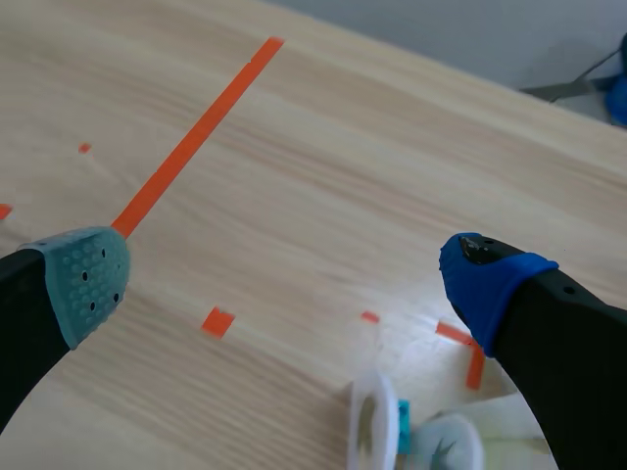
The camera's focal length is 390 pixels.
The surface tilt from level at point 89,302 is 81°.
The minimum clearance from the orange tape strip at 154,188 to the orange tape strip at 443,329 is 0.265 meters.
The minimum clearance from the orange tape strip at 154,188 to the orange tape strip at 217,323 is 0.101 meters.
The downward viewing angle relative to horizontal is 63°.
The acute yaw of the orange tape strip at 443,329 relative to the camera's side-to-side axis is 22°.
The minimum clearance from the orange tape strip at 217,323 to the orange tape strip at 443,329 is 0.163 meters.
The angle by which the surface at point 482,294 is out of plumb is 7°.
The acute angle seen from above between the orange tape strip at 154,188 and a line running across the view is 65°.
